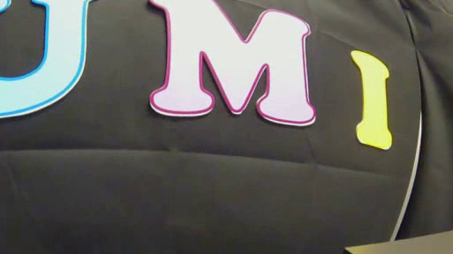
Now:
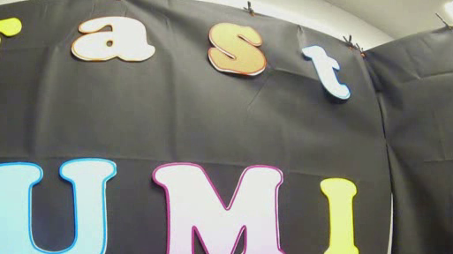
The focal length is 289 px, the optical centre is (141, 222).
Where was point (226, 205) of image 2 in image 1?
[243, 37]
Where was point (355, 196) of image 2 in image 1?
[388, 79]
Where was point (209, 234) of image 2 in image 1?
[222, 64]
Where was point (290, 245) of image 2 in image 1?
[321, 103]
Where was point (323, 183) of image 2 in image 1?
[354, 54]
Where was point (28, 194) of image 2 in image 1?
out of view
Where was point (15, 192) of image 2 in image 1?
out of view
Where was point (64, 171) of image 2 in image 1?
out of view
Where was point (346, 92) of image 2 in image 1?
out of view
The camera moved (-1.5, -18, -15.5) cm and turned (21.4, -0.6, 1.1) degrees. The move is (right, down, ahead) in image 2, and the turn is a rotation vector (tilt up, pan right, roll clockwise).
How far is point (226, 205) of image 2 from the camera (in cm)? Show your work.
In image 1: (243, 37)
Lens distortion: too large to triangulate
Depth by eye ≈ 70.2 cm
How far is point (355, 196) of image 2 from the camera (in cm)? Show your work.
In image 1: (388, 79)
Lens distortion: too large to triangulate
Depth by eye ≈ 77.3 cm
